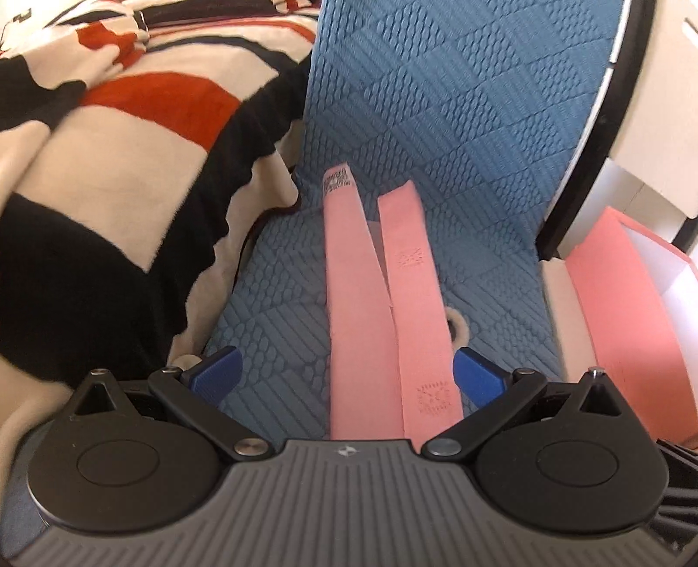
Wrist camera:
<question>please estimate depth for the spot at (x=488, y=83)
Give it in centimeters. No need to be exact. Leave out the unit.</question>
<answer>29</answer>
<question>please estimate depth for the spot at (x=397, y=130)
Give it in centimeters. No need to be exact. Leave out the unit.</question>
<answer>35</answer>
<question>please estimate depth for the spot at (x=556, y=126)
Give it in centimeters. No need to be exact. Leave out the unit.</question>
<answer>30</answer>
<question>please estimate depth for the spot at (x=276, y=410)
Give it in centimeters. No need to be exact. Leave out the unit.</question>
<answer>18</answer>
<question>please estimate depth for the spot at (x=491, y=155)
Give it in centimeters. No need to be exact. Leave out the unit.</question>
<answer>35</answer>
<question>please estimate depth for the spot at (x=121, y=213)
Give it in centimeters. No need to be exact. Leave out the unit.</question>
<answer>15</answer>
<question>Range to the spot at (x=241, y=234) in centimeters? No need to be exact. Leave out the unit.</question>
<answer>28</answer>
